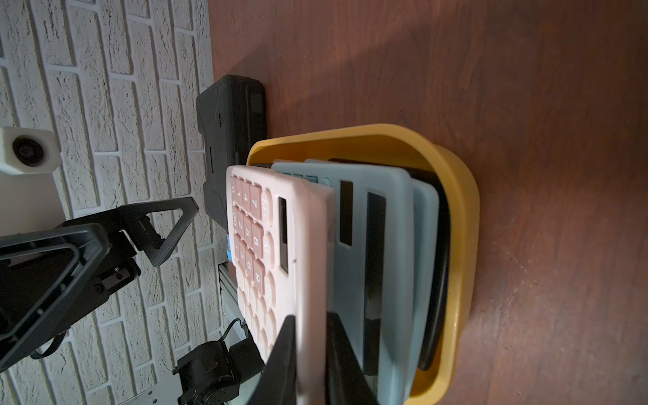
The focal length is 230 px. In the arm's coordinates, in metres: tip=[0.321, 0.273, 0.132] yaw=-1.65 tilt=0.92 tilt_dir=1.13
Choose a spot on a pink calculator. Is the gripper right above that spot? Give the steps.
Pink calculator: pixel (280, 208)
Spot straight below the gripper: (364, 298)
Error right in the picture ~ -0.023 m
Error up in the picture ~ 0.043 m
Picture right, in the arm's axes = (cos(yaw), sin(yaw)) = (cos(-1.65), sin(-1.65)) = (-0.079, -0.997)
Picture up, in the arm's axes = (-sin(yaw), cos(yaw)) = (0.997, -0.079)
Move = error right * picture right + error up * picture up = -0.023 * (-0.079, -0.997) + 0.043 * (0.997, -0.079) = (0.045, 0.020) m
New position = tip + move = (0.321, 0.273) + (0.045, 0.020) = (0.366, 0.293) m
Distance to move = sqrt(0.045**2 + 0.020**2) = 0.049 m
Lined up (within 0.02 m)? 0.049 >= 0.02, so no
